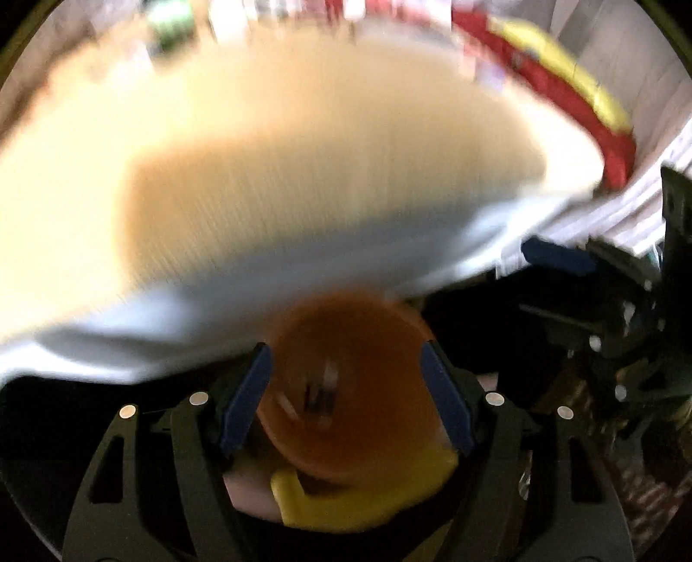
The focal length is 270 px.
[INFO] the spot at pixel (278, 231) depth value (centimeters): 10.1
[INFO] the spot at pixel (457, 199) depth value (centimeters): 13.1
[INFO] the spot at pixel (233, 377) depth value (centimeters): 9.2
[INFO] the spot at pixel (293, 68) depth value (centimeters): 12.4
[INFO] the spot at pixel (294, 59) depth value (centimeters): 13.2
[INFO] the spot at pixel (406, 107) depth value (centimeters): 12.4
